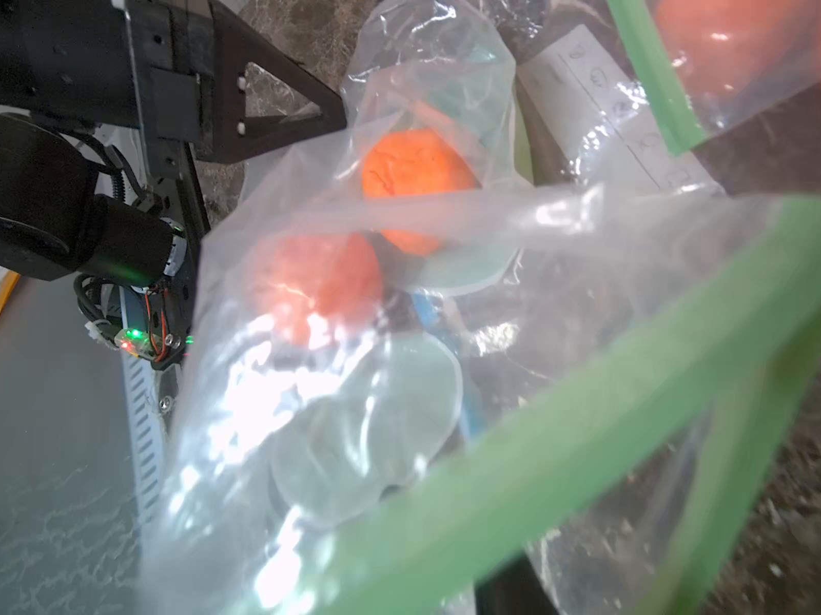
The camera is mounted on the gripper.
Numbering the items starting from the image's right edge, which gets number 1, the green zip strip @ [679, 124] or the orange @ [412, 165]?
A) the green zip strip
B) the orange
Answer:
A) the green zip strip
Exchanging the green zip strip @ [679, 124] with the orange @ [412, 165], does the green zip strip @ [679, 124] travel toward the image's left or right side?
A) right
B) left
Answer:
B) left
